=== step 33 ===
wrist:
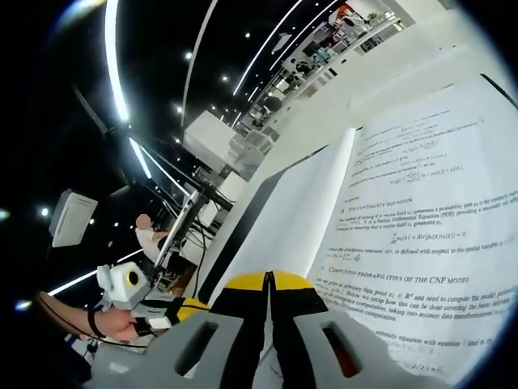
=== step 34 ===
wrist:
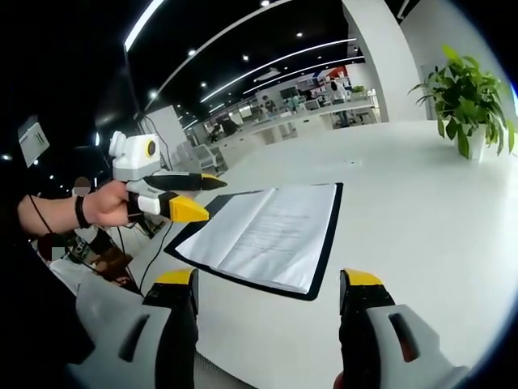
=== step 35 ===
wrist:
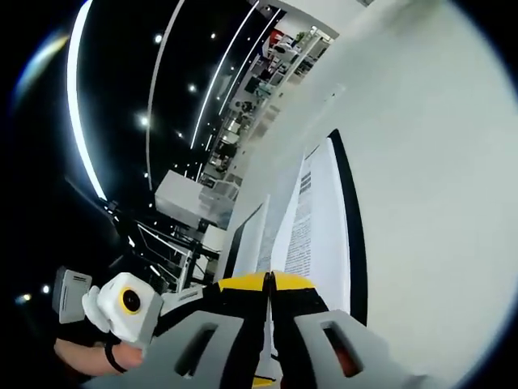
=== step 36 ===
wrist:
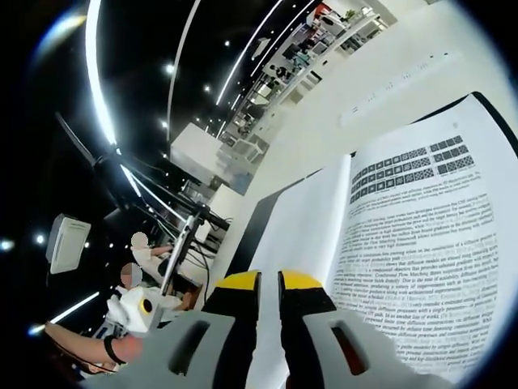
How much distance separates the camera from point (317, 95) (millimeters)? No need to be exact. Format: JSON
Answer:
{"answer_mm": 594}
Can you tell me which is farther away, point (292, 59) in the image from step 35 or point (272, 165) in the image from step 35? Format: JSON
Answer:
{"answer": "point (292, 59) in the image from step 35"}
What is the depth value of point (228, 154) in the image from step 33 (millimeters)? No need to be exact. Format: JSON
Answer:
{"answer_mm": 4191}
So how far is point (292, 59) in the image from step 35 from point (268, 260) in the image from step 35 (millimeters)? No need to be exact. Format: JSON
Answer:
{"answer_mm": 4634}
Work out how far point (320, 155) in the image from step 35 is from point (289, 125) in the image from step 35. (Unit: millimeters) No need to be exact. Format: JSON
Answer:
{"answer_mm": 348}
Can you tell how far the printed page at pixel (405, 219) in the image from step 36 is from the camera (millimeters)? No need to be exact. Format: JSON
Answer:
{"answer_mm": 101}
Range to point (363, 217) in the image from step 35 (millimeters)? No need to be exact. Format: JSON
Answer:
{"answer_mm": 140}
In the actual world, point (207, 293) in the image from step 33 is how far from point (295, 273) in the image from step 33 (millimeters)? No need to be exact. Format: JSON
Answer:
{"answer_mm": 239}
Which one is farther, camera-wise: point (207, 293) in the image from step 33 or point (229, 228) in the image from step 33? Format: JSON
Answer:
{"answer": "point (229, 228) in the image from step 33"}
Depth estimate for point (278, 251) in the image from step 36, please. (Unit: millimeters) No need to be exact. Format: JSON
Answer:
{"answer_mm": 256}
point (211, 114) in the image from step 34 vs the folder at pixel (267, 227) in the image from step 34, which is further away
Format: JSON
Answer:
{"answer": "point (211, 114) in the image from step 34"}
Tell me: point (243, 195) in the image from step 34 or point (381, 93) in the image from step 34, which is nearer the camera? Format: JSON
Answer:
{"answer": "point (243, 195) in the image from step 34"}
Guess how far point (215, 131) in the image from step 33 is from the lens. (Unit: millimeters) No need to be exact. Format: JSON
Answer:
{"answer_mm": 4267}
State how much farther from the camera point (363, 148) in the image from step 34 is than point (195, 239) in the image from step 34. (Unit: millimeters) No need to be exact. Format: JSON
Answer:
{"answer_mm": 112}
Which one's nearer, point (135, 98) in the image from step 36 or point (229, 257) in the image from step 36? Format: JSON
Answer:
{"answer": "point (229, 257) in the image from step 36"}
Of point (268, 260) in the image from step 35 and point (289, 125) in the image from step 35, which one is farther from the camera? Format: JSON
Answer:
{"answer": "point (289, 125) in the image from step 35"}
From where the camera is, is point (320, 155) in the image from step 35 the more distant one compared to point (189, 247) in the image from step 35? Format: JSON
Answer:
{"answer": false}
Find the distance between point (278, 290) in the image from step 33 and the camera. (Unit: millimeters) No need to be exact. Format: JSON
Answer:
{"answer_mm": 81}
